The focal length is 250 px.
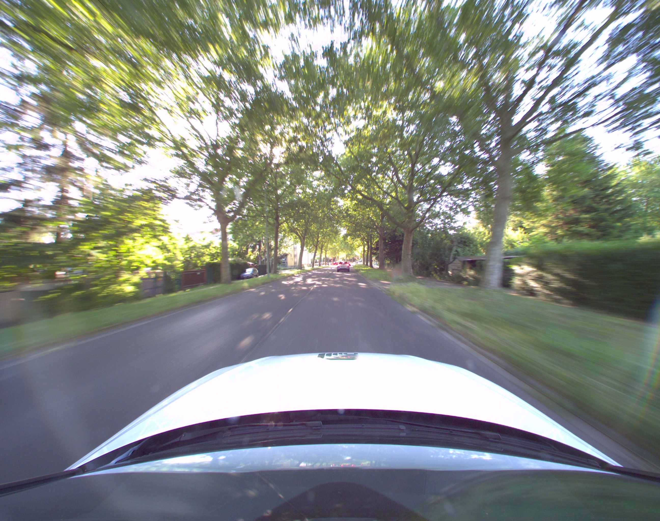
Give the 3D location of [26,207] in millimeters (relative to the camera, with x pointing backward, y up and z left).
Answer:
(-12844, 2621, 16050)

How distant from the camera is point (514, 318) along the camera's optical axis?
5511 mm

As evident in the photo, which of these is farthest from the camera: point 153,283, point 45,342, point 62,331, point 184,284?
point 184,284

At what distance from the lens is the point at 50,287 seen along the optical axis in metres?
12.0

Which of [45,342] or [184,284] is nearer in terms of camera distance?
[45,342]

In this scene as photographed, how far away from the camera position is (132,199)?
10.1m

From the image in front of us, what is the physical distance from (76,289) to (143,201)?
5.95 meters

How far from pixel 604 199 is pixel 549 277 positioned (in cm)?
2677

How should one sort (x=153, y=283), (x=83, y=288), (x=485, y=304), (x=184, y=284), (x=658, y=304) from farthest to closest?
1. (x=184, y=284)
2. (x=153, y=283)
3. (x=83, y=288)
4. (x=658, y=304)
5. (x=485, y=304)

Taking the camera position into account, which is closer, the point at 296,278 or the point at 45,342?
the point at 45,342

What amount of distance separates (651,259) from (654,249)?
370mm

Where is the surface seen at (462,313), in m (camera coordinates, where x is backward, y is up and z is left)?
(-6.22, -1.34, -3.21)

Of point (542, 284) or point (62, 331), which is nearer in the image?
point (62, 331)

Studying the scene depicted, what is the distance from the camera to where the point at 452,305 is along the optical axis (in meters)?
7.57

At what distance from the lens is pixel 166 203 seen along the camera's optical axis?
39.2 feet

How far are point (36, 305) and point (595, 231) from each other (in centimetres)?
4601

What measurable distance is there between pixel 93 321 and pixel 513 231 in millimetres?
48570

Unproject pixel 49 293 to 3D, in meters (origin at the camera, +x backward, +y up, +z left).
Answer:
(-11.81, -1.63, 13.62)

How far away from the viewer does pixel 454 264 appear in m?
24.7

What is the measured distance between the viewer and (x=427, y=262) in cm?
3197

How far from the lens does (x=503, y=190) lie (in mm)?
10095

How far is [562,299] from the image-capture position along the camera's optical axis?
11.7m

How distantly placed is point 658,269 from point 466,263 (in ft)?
47.0
